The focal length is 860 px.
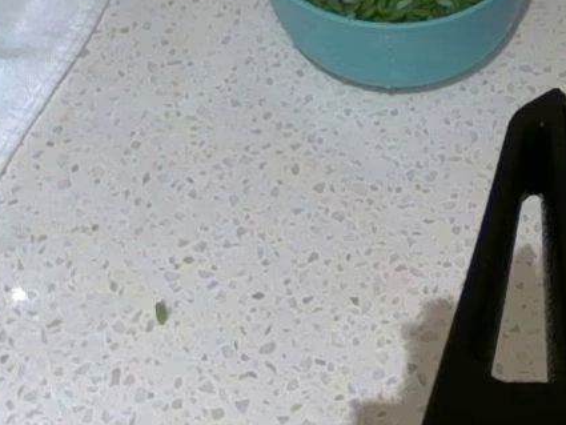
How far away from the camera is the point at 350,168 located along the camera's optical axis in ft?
1.079

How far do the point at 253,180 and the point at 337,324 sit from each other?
0.221ft

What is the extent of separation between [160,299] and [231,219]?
0.122ft

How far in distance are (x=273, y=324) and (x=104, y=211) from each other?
0.080m

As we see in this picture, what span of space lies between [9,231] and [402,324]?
0.480 feet

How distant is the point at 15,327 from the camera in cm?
32.0

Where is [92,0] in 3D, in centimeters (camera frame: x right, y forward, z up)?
(-7.6, 37.8, 8.8)

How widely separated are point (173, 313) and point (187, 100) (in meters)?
0.090

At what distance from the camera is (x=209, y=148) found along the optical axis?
34.3 cm

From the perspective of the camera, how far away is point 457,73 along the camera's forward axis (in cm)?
33.8

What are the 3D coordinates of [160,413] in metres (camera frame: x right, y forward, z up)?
(-0.037, 0.295, -0.064)

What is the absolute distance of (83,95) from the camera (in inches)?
14.34

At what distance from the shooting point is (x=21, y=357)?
313 mm

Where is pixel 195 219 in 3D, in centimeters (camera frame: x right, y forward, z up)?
(-3.0, 32.9, -0.2)

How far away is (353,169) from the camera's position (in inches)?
12.91

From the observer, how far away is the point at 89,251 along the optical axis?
330 millimetres

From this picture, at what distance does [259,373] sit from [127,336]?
47 millimetres

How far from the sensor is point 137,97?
1.178 ft
